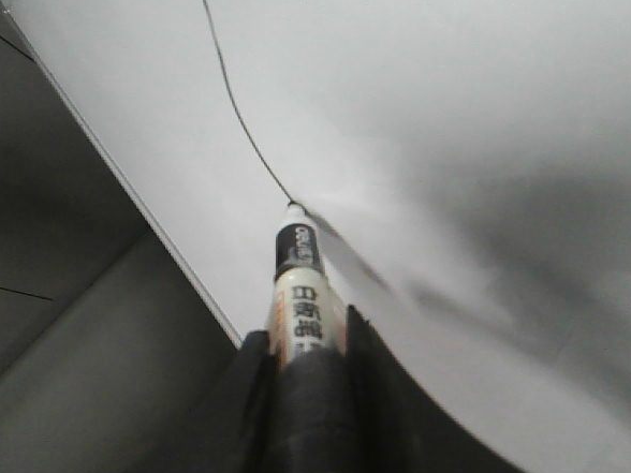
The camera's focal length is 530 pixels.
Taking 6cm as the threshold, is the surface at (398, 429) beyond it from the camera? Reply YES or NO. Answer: YES
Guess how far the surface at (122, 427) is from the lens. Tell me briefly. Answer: Roughly 119.4cm from the viewpoint.
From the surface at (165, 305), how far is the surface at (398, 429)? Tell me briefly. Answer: Around 123.8cm.
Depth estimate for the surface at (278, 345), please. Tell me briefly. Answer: Roughly 10.4cm from the viewpoint.
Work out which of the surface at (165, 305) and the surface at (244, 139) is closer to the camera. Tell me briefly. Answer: The surface at (244, 139) is closer to the camera.
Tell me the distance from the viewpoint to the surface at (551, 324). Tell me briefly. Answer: That's 12.5cm.
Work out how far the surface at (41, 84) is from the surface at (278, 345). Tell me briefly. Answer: The distance is about 90.0cm.
